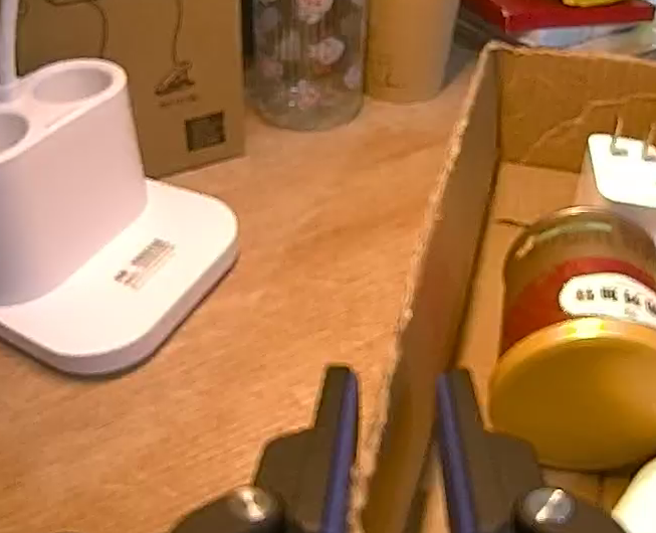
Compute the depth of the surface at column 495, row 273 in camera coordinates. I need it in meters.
0.235
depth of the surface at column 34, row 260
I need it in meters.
0.207
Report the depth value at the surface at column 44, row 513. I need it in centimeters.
16.1
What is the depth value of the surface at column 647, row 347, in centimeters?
13.3
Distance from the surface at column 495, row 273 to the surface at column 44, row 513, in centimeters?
18.3
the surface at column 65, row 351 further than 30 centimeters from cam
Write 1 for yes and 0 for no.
0
